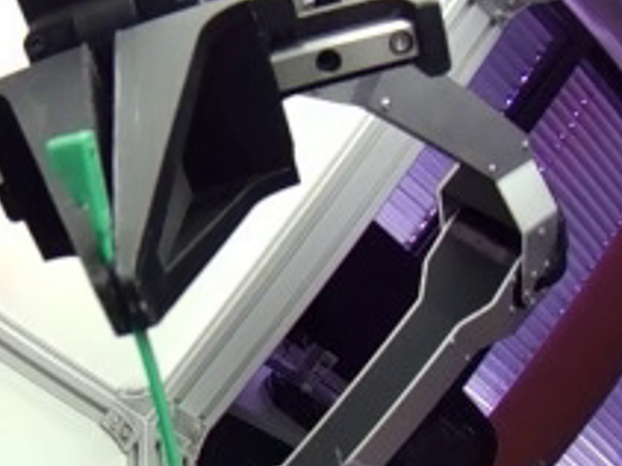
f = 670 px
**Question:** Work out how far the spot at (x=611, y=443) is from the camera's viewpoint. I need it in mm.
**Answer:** 3118 millimetres

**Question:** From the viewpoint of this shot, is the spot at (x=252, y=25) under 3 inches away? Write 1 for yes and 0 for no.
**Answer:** 0

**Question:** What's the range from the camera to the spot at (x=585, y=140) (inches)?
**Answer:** 112 inches

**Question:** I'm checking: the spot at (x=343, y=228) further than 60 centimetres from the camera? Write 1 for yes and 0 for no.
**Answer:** 1

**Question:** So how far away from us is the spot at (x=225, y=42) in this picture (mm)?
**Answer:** 144 millimetres

